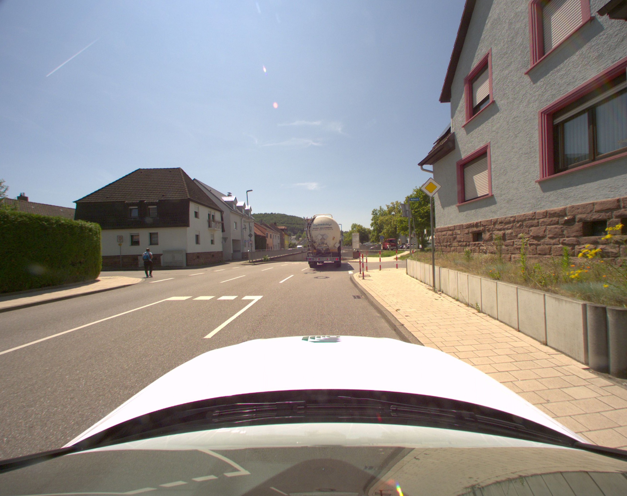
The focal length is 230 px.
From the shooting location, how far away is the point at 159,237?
77.3 ft

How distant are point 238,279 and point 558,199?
11.9 m

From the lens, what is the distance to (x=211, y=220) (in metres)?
29.4

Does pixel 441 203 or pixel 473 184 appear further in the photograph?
pixel 441 203

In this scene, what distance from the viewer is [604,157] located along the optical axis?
15.7 feet

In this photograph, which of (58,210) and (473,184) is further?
(58,210)

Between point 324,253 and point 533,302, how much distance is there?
44.2 feet

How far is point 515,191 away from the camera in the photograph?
22.0 feet

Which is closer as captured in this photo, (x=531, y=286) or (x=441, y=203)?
(x=531, y=286)

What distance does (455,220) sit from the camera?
969 centimetres

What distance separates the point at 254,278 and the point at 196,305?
19.1 feet

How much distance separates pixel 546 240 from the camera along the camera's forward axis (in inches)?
229

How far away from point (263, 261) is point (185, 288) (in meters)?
22.6

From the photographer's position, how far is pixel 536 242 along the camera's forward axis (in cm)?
608

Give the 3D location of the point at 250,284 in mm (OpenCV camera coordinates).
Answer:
(-2905, 1601, 10164)

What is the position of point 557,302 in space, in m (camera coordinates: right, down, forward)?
(2.91, 0.67, 2.85)

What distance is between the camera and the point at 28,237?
313 inches

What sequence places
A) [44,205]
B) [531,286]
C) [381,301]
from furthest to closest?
[44,205] → [381,301] → [531,286]

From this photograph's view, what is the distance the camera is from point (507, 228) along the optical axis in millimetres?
7008

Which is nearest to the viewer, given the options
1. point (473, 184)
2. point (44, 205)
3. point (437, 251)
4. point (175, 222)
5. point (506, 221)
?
point (506, 221)

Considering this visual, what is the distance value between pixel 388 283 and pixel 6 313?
425 inches

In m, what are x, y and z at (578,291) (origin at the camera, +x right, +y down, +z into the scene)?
(3.22, 0.55, 2.90)

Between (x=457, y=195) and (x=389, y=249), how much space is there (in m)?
37.4
